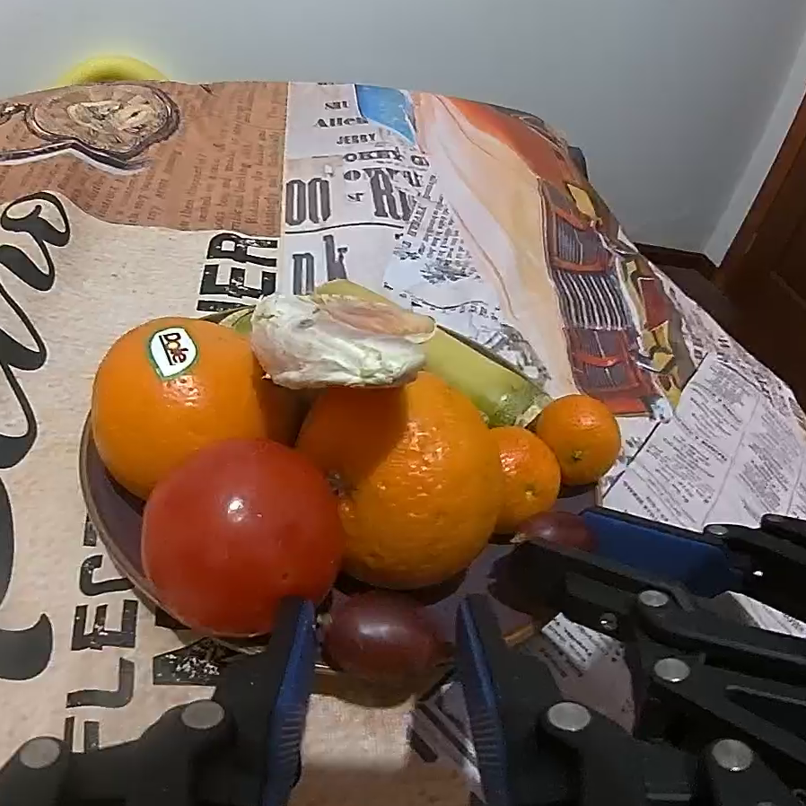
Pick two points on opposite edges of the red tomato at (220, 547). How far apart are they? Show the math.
Actual size ~ 4.8 cm
Edge pixels: (152, 587), (329, 485)
Size in pixels = sqrt((329 - 152)**2 + (587 - 485)**2) = 204 px
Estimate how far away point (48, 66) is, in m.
0.72
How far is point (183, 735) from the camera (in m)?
0.07
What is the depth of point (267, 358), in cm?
12.4
